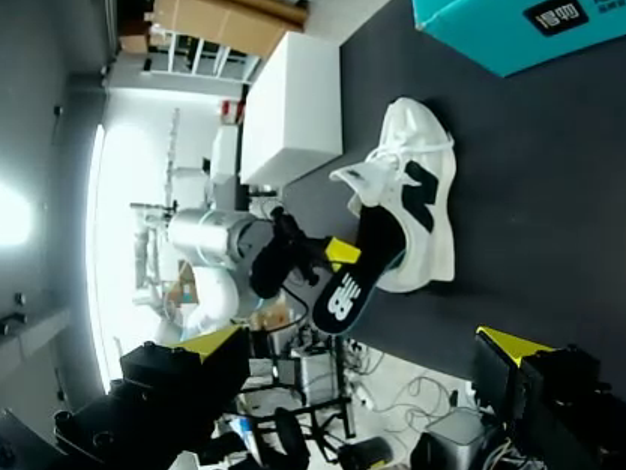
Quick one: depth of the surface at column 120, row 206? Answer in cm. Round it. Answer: 411 centimeters.
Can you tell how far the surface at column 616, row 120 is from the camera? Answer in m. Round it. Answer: 0.19 meters.
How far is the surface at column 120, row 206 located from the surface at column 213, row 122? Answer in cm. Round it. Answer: 190 centimeters.
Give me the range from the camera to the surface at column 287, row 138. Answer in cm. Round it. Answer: 62 centimeters.
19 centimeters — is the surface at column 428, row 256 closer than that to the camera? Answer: No.
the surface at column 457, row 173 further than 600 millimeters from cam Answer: No.
